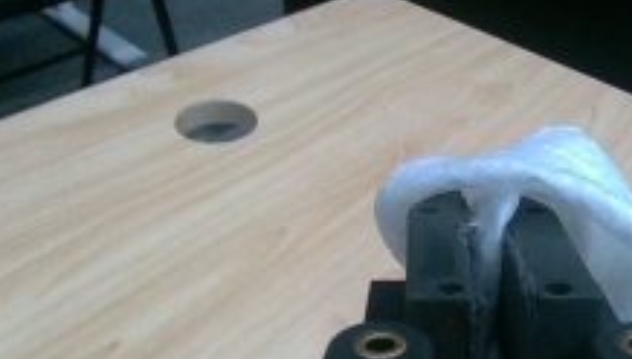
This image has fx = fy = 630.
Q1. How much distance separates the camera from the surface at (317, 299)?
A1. 0.295m

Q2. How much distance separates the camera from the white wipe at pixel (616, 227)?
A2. 0.093m

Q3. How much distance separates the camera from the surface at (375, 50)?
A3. 0.494m

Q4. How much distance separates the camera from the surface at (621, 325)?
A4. 0.069m

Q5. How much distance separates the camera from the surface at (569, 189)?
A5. 0.096m

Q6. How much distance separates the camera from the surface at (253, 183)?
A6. 0.363m

